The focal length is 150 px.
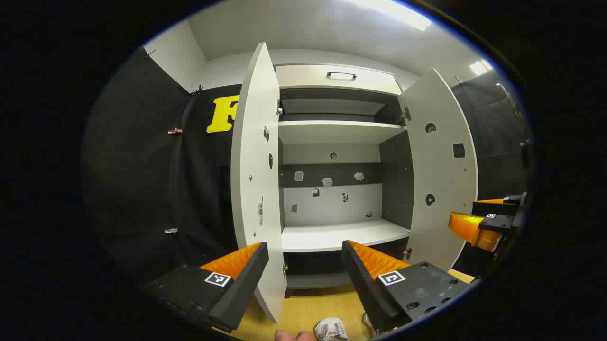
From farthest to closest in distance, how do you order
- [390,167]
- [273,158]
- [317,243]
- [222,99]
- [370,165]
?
1. [222,99]
2. [370,165]
3. [390,167]
4. [317,243]
5. [273,158]

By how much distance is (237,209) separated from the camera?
0.182 m

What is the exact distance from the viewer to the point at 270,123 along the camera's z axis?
35.5cm

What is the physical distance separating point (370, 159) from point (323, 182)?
0.283 meters

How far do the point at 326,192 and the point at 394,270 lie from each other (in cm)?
65.0

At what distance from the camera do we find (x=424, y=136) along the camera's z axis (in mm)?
364

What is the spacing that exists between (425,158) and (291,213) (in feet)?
2.062

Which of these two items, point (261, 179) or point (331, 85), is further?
point (331, 85)

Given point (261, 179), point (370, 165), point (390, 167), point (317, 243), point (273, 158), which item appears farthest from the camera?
point (370, 165)

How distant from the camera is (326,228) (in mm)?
621

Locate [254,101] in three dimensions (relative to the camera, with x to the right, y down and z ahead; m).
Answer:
(-0.084, -0.142, 0.231)

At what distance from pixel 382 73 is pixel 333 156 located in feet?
1.759

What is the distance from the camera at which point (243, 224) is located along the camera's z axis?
7.17 inches

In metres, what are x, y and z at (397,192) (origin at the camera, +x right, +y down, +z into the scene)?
(0.408, 0.101, 0.556)

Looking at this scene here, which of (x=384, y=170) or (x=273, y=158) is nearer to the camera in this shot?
(x=273, y=158)

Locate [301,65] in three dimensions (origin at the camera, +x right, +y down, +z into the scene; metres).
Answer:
(-0.004, -0.497, 0.476)

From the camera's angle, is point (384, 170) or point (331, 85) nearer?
point (331, 85)

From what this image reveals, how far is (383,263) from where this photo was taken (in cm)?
8.3

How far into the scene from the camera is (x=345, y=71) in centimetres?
46.8

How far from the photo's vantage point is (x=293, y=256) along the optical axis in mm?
637

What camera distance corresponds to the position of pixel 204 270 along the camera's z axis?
65 millimetres

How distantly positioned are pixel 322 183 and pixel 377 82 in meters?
0.579

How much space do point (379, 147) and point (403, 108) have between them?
1.021 feet
